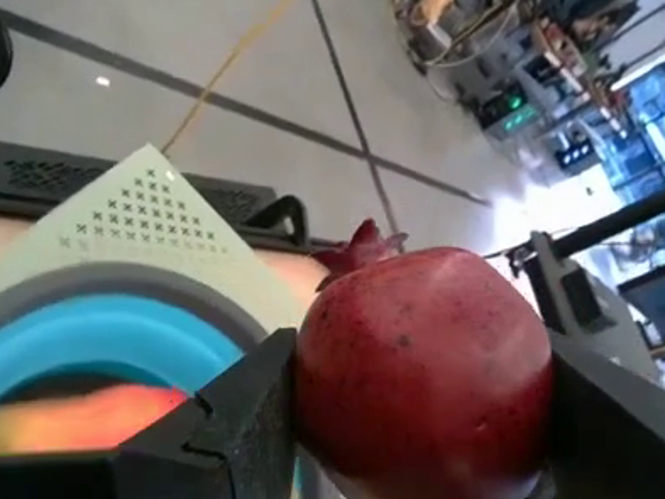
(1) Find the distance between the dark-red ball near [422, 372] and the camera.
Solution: roughly 0.08 meters
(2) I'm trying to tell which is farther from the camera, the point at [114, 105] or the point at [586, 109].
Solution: the point at [586, 109]
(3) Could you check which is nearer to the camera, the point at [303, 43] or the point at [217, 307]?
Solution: the point at [217, 307]
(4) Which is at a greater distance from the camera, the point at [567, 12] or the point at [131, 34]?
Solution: the point at [567, 12]
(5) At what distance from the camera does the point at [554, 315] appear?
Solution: roughly 1.09 meters
